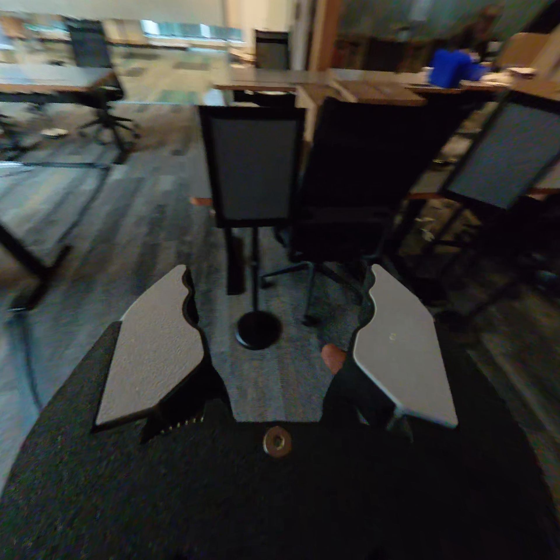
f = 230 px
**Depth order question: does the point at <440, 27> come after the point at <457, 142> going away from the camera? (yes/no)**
yes

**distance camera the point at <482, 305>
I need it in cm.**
126.0

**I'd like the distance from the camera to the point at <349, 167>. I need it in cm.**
75.5

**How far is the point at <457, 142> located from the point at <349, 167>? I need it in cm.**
85.8

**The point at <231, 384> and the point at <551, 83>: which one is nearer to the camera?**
point at <231, 384>

